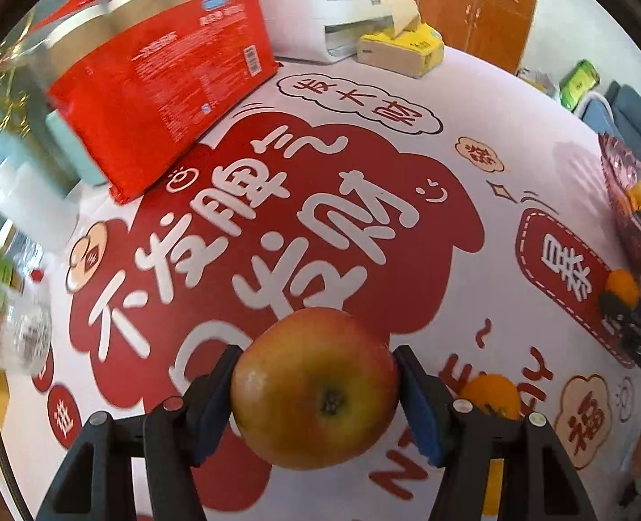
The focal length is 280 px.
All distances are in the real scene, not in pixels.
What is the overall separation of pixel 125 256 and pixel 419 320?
9.20 inches

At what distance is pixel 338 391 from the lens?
0.079 m

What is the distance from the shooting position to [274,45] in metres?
0.325

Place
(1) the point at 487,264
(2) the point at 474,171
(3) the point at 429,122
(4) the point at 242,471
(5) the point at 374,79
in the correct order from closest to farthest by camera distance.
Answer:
(4) the point at 242,471 < (1) the point at 487,264 < (2) the point at 474,171 < (3) the point at 429,122 < (5) the point at 374,79

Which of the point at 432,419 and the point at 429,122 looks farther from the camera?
the point at 429,122

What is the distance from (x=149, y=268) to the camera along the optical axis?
0.185 m

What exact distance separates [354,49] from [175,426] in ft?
1.550

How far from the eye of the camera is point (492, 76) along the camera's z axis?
1.158ft

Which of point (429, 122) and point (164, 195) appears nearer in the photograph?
point (164, 195)

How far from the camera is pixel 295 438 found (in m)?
0.071

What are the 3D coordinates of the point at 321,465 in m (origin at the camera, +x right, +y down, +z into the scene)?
(0.001, 0.069, 0.075)

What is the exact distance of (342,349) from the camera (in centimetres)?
8.2

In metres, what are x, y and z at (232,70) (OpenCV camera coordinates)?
(-0.097, -0.218, 0.247)

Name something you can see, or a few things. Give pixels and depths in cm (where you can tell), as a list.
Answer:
- red-yellow apple (316, 389): 7.6 cm
- yellow tissue box (401, 49)

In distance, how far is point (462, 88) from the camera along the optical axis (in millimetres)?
310

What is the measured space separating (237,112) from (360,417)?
12.63 inches

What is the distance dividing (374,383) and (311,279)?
0.324ft

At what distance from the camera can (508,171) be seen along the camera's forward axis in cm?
22.2
